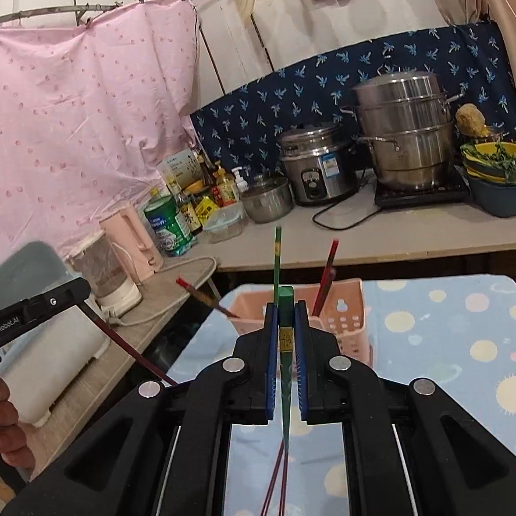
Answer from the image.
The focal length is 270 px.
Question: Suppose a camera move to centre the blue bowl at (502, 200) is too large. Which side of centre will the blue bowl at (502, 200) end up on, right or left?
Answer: left

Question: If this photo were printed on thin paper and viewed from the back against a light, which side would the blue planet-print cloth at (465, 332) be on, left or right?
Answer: left

